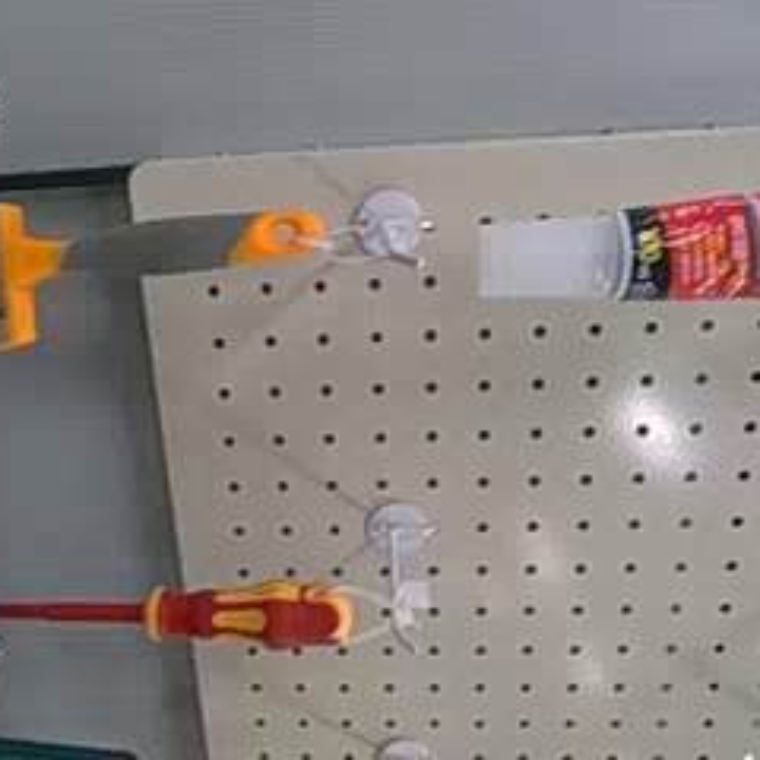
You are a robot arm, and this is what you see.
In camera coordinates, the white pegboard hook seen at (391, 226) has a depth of 349 millimeters.
